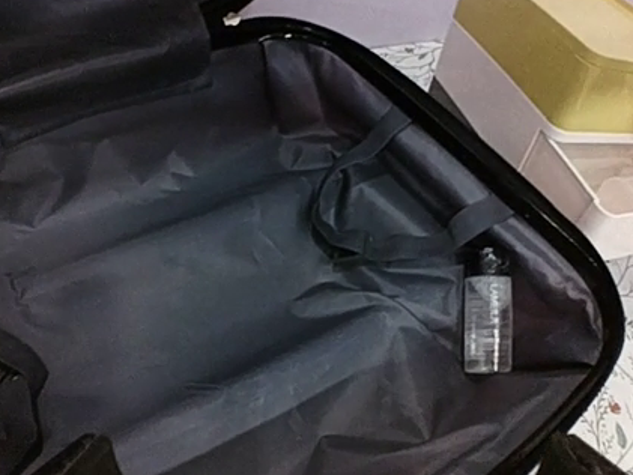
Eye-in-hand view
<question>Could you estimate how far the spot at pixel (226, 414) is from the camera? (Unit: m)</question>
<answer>0.297 meters</answer>
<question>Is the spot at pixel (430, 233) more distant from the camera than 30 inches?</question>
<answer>Nope</answer>
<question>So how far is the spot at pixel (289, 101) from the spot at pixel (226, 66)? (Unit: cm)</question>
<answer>7.5 centimeters</answer>
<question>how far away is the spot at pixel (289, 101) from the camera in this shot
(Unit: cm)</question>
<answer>49.2 centimeters</answer>
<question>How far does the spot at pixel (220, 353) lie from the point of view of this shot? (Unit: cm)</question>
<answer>33.8 centimeters</answer>
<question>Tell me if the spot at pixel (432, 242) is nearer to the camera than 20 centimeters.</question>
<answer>Nope</answer>
